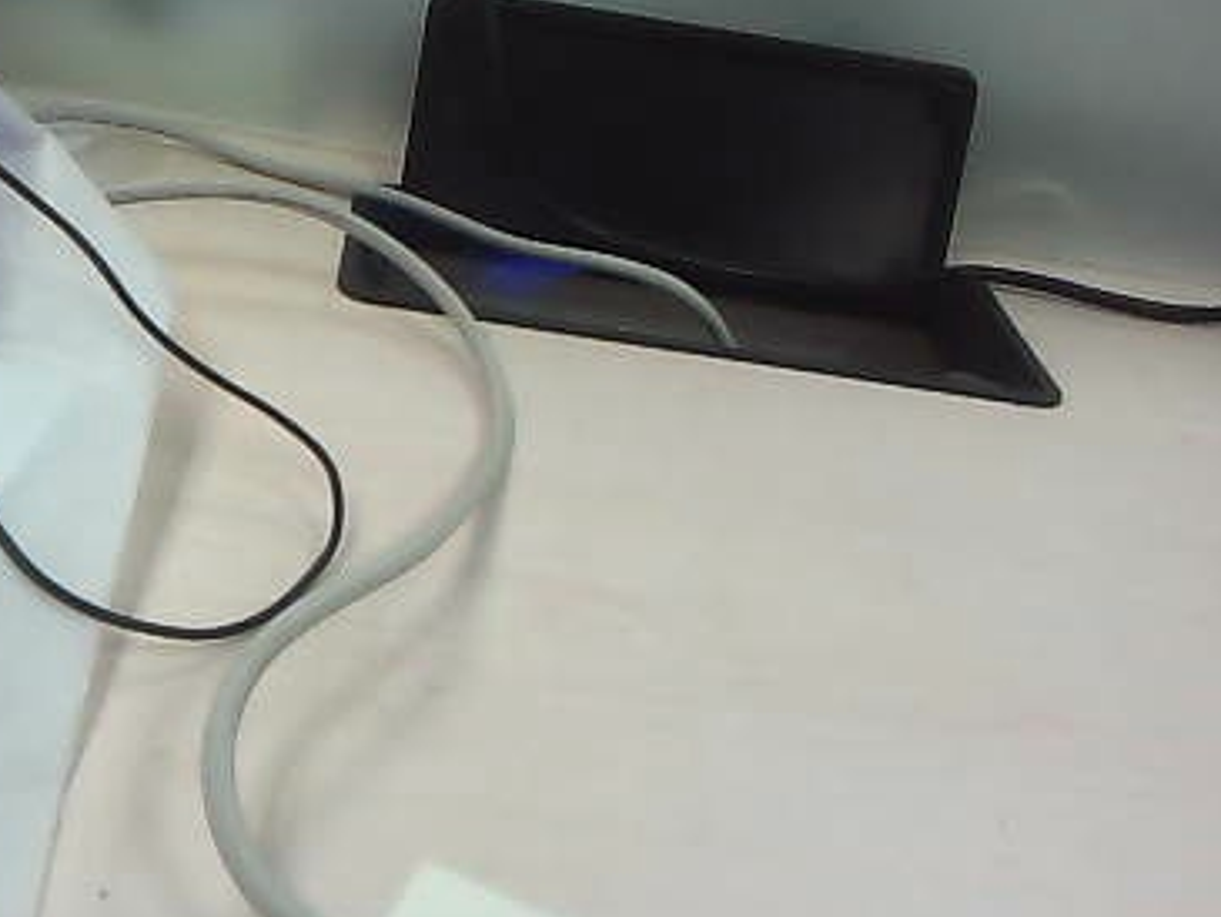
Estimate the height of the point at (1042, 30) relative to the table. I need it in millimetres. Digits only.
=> 93
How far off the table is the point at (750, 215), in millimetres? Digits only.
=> 17
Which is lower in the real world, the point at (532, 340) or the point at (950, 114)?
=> point at (532, 340)
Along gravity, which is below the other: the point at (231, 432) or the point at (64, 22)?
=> point at (231, 432)
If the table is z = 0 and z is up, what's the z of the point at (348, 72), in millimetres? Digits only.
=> 31
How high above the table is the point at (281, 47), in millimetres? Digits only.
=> 37
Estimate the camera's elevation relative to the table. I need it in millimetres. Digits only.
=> 232
